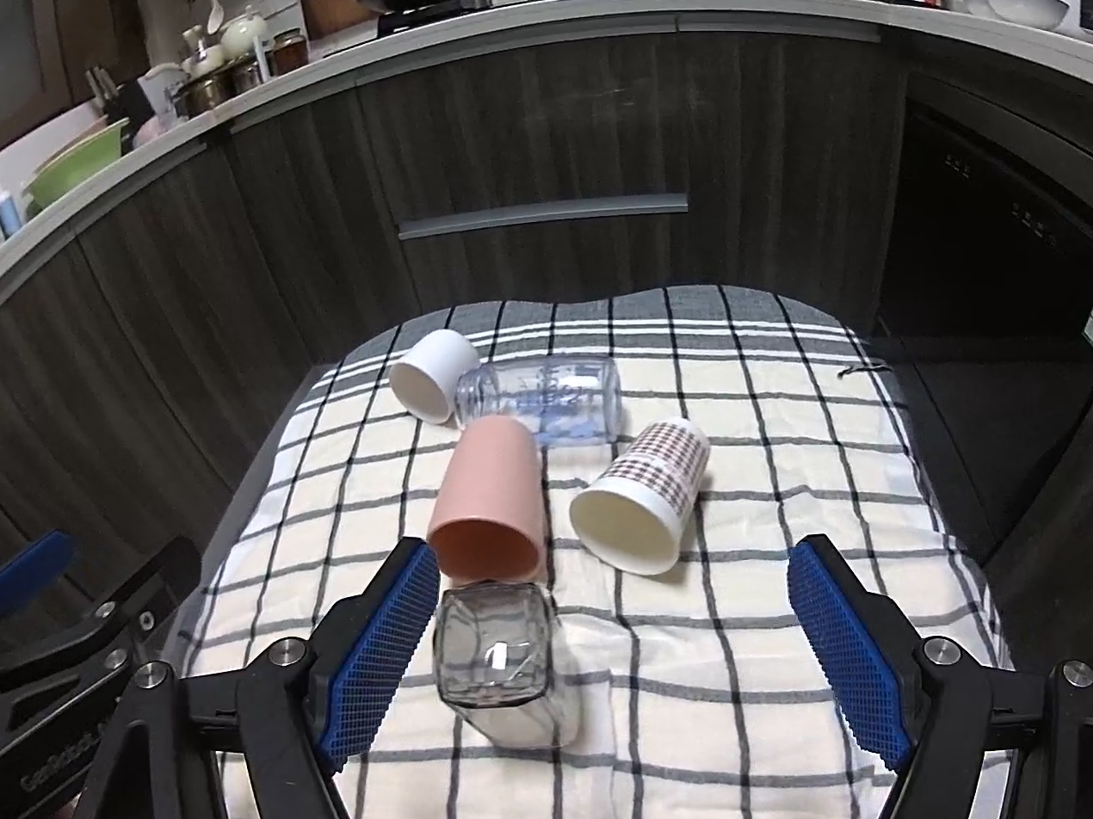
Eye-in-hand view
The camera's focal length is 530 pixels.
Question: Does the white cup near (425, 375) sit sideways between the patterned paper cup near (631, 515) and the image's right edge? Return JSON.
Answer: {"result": "no"}

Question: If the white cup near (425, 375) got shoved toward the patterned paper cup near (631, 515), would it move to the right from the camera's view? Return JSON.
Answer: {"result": "yes"}

